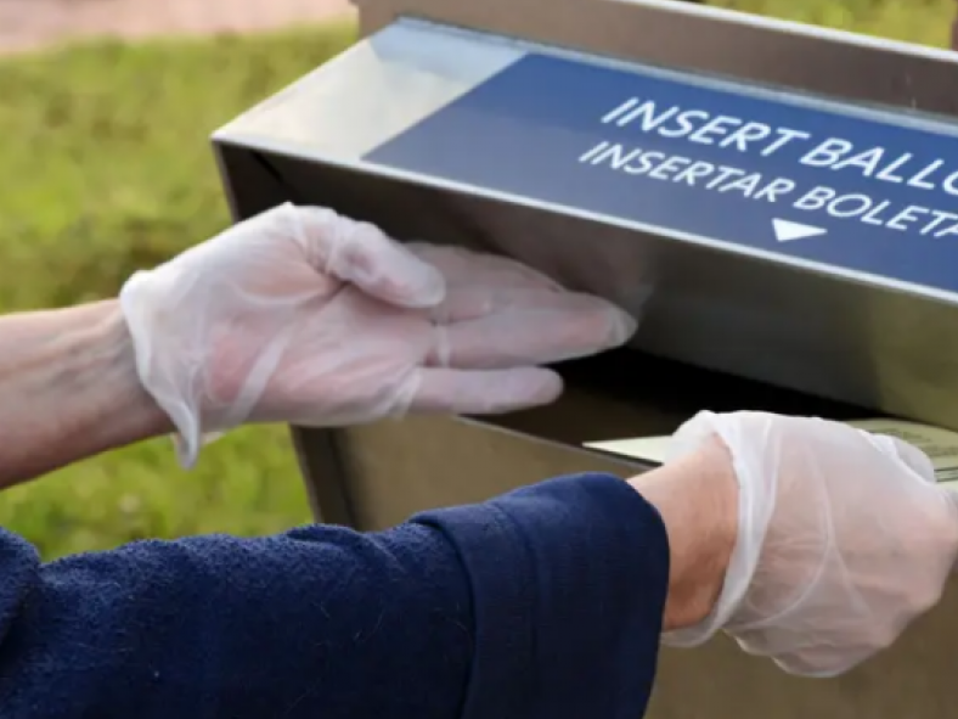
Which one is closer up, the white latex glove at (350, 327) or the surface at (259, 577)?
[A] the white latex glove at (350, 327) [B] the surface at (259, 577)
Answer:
B
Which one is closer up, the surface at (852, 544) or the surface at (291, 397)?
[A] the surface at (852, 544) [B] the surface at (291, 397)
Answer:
A
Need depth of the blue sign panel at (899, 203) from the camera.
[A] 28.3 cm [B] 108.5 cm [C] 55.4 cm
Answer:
B
